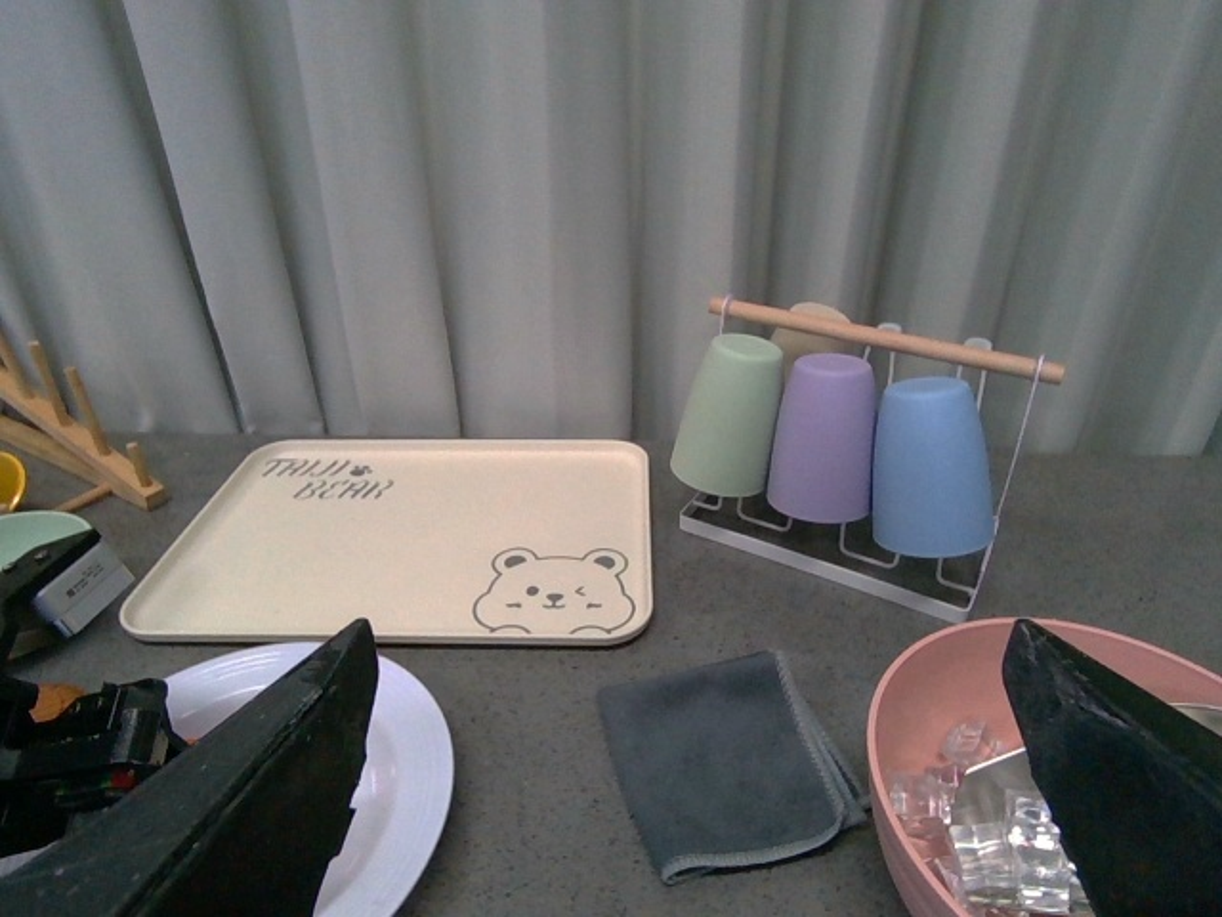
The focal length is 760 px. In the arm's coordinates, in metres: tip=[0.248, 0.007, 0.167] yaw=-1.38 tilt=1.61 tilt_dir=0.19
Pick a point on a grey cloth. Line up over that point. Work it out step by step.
Grey cloth: pixel (736, 782)
Spot straight below the gripper: below the picture
Offset right in the picture ≈ 0.052 m
Offset up in the picture ≈ 0.210 m
Picture right, in the arm's axes = (cos(yaw), sin(yaw)) = (cos(-1.38), sin(-1.38)) = (0.190, -0.982)
Picture up, in the arm's axes = (-sin(yaw), cos(yaw)) = (0.982, 0.190)
Move = offset right × picture right + offset up × picture up = 0.052 × (0.190, -0.982) + 0.210 × (0.982, 0.190) = (0.216, -0.011) m
Target = tip + move = (0.248, 0.007) + (0.216, -0.011) = (0.464, -0.004) m
Distance to move = √(0.216² + (-0.011)²) = 0.216 m
Lined up already (within 0.02 m)? 0.216 ≥ 0.02, so no
